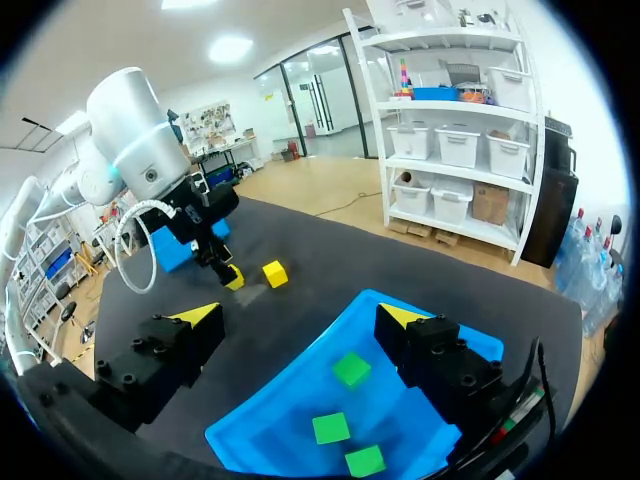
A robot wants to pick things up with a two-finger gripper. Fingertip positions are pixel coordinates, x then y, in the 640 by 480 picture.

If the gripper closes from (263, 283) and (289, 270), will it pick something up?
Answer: Yes

